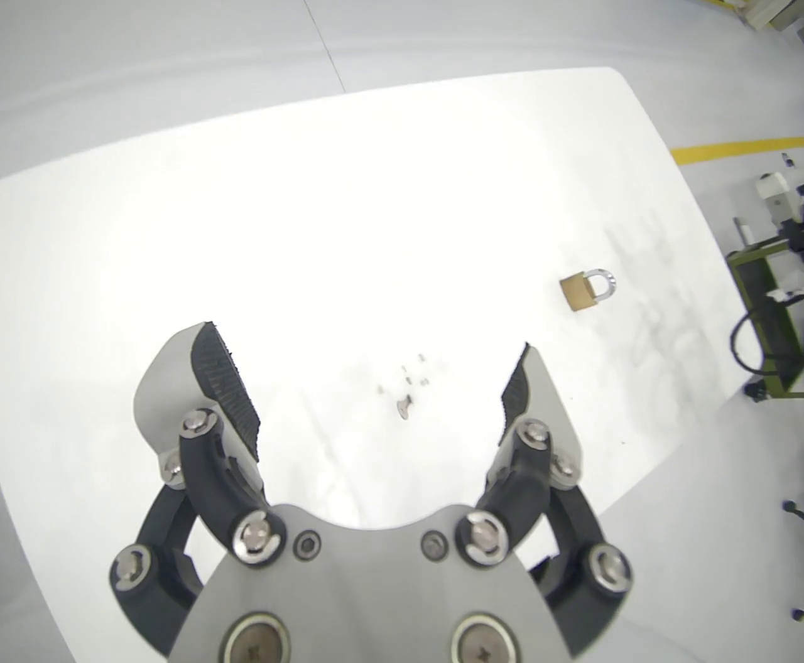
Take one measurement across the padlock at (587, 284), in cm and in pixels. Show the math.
Actual span ≈ 4.2 cm
Edges: (583, 272), (595, 305)
Span in pixels = √((595 − 583)² + (305 − 272)²) = 35 px
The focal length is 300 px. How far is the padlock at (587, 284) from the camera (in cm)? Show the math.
Depth = focal length × actual span / span in pixels = 300 × 4.2 / 35 = 36.0 cm
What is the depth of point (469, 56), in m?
1.248
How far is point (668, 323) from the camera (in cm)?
41.5
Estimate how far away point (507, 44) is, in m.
1.323
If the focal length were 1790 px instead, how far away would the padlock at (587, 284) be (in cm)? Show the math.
Depth = focal length × actual span / span in pixels = 1790 × 4.2 / 35 = 214.8 cm
